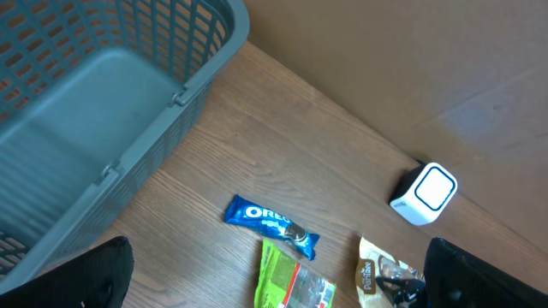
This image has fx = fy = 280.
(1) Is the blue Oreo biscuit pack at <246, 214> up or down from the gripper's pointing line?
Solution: down
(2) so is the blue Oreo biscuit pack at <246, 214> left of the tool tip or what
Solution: yep
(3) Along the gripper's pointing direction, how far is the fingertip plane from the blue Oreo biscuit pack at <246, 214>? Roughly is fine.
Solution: approx. 14in
